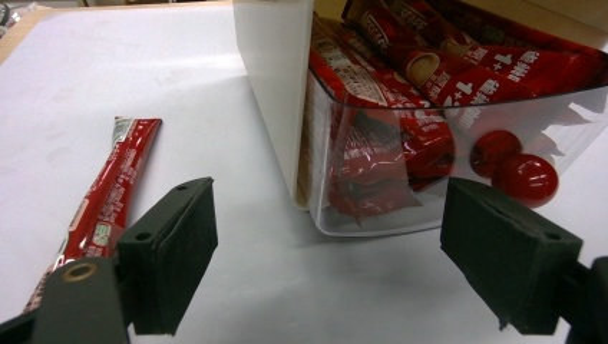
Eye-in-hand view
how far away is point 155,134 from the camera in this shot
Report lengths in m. Around 0.191 m.
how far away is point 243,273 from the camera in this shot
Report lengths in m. Around 0.131 m.
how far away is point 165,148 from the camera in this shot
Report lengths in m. Around 0.183 m.
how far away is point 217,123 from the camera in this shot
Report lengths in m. Around 0.201 m.
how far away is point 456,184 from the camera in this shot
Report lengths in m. Around 0.088 m.
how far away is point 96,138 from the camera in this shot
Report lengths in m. Around 0.187 m.
